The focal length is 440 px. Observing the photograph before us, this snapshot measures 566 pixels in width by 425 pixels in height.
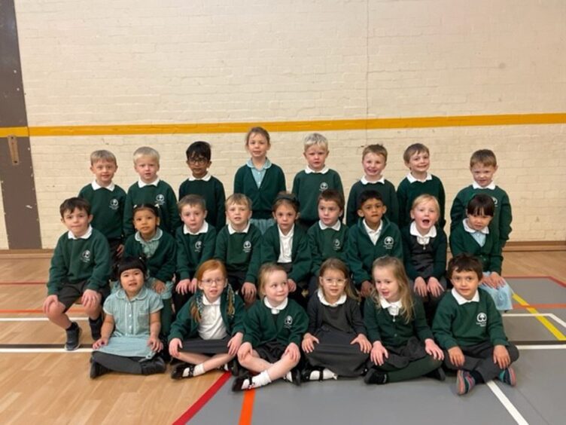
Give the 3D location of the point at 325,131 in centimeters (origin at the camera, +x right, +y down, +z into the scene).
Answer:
(56, -106, 579)

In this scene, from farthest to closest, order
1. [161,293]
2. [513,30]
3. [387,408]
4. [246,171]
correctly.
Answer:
[513,30]
[246,171]
[161,293]
[387,408]

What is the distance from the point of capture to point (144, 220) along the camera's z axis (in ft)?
11.5

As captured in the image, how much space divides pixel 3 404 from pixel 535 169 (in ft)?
20.4

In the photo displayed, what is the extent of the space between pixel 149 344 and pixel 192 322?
354 millimetres

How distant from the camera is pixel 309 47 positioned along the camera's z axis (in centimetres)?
562

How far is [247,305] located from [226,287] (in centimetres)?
31

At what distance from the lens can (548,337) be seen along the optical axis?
11.3ft

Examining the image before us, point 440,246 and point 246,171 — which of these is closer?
point 440,246

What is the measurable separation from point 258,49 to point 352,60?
47.8 inches

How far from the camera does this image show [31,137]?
6.02m

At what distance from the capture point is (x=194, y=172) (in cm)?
417

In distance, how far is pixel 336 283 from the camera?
303cm

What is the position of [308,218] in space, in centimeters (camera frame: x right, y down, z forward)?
(23, 6, 407)

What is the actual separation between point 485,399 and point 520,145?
421 centimetres

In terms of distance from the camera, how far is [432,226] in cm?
350

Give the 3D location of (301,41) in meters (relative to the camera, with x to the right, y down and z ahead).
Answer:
(0.23, -2.17, 5.61)

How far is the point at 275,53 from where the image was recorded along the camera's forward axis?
5652mm

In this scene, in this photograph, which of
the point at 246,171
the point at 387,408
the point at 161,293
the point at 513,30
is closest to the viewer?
the point at 387,408

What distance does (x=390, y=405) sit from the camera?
2.62m

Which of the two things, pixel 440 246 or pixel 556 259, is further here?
pixel 556 259

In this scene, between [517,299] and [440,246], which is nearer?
[440,246]

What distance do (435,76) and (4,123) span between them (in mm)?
5802
